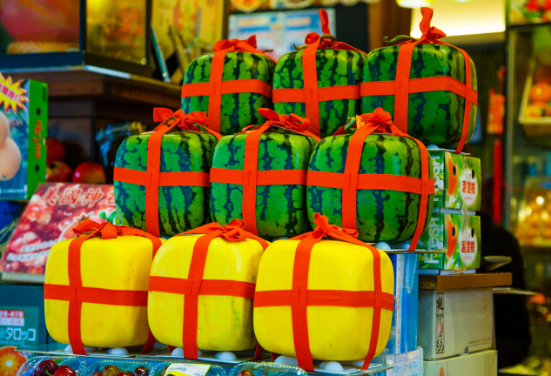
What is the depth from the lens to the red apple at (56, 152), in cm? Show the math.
Edge pixels: (48, 137), (48, 164)
Actual span parallel to the image plane ≈ 14.5 cm
Apparent span = 164 - 137 = 27 px
Focal length ≈ 720 px
Depth = focal length · actual span / apparent span = 720 · 14.5 / 27 = 386.7 cm
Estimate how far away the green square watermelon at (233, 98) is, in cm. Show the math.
Edge pixels: (181, 93), (271, 93)
Actual span parallel to the image plane ≈ 32.4 cm
Apparent span = 271 - 181 = 90 px
Depth = focal length · actual span / apparent span = 720 · 32.4 / 90 = 259.2 cm
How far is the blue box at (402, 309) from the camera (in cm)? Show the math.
Edge pixels: (404, 252), (401, 353)
Actual span parallel to the image plane ≈ 30.9 cm
Apparent span = √((404 - 401)² + (353 - 252)²) = 101 px
Depth = focal length · actual span / apparent span = 720 · 30.9 / 101 = 220.3 cm
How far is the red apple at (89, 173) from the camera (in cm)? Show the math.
Edge pixels: (72, 174), (105, 177)
Actual span parallel to the image plane ≈ 16.8 cm
Apparent span = √((105 - 72)² + (177 - 174)²) = 33 px
Depth = focal length · actual span / apparent span = 720 · 16.8 / 33 = 366.5 cm
